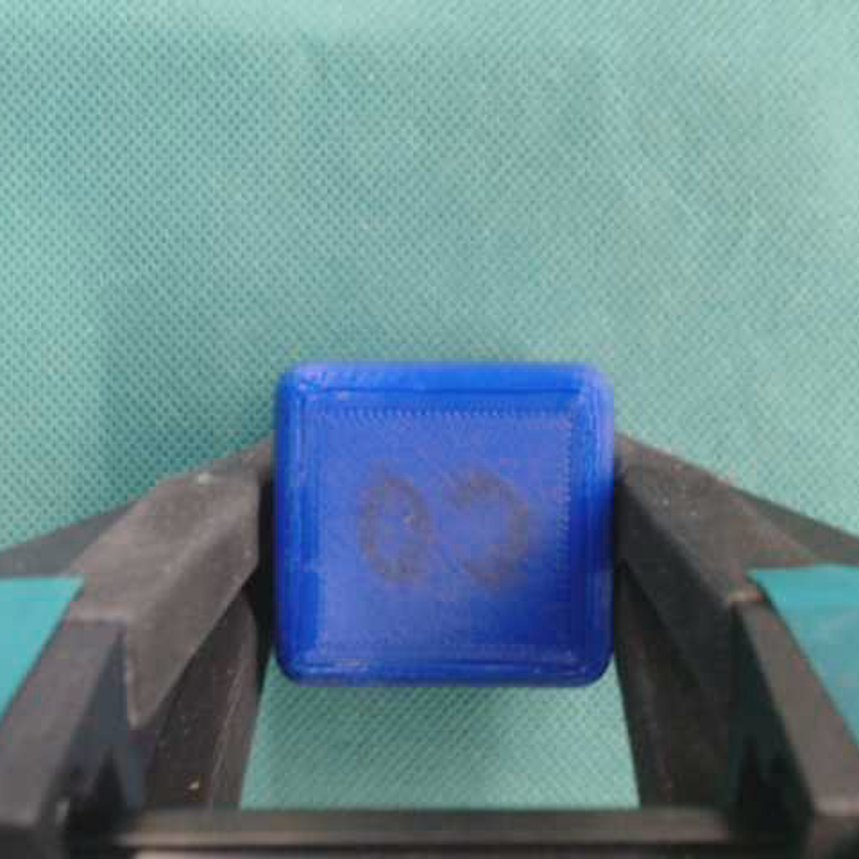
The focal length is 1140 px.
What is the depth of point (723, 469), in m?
0.17
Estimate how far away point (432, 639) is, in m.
0.13
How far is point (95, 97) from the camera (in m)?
0.17
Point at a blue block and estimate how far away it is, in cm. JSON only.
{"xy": [442, 528], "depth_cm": 13.3}
